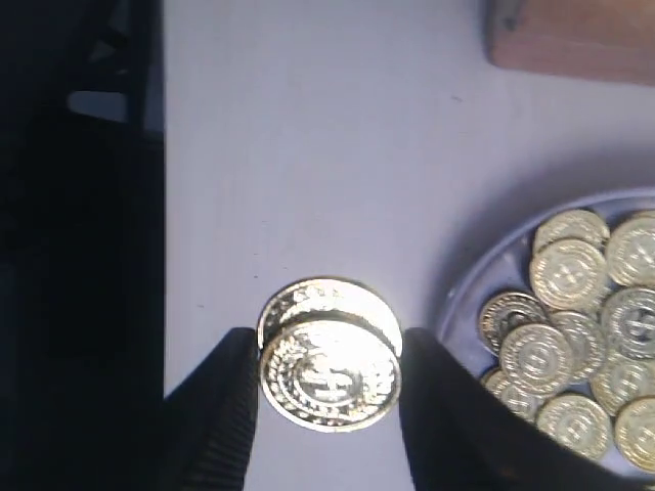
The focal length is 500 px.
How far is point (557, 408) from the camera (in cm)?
24.1
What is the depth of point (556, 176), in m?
0.246
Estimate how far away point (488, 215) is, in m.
0.251
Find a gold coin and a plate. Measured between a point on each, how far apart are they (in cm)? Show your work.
Gold coin: pixel (330, 380), depth ~ 11.4 cm
Plate: pixel (466, 297), depth ~ 24.9 cm
Difference across the image ~ 6.8 cm
Depth difference = 24.9 - 11.4 = 13.5 cm
Straight-line distance = sqrt(difference across the image**2 + depth difference**2) = sqrt(6.8**2 + 13.5**2) = 15.1 cm
